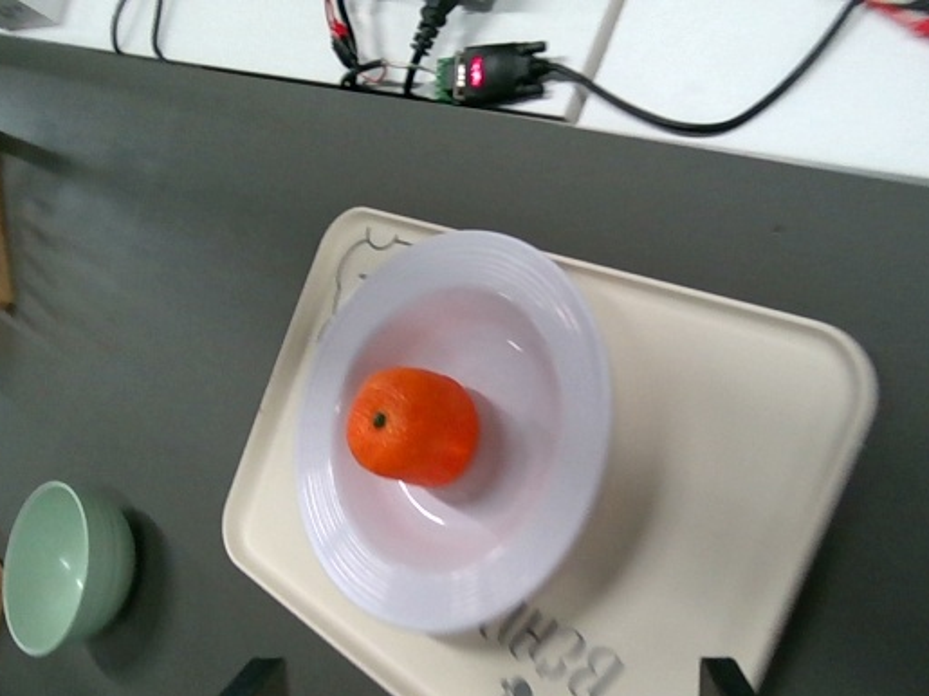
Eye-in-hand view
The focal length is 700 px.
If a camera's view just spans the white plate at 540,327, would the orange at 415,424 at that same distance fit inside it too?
yes
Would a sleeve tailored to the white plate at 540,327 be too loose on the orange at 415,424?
yes
